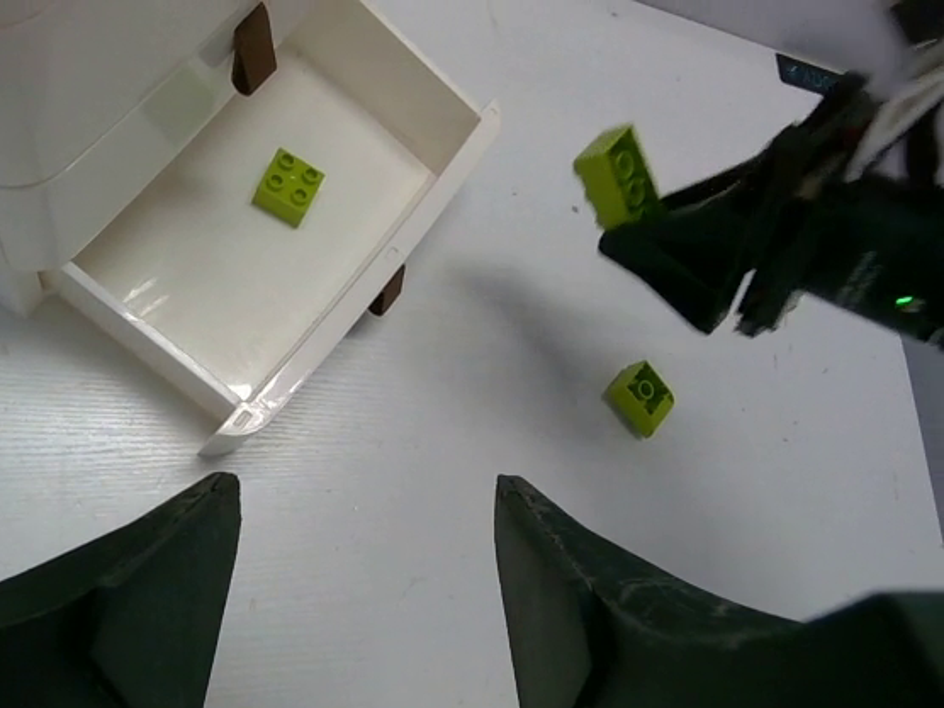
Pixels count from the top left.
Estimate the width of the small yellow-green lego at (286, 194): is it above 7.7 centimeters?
nope
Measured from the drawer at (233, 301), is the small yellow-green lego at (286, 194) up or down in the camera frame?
up
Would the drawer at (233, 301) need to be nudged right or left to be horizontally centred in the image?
right
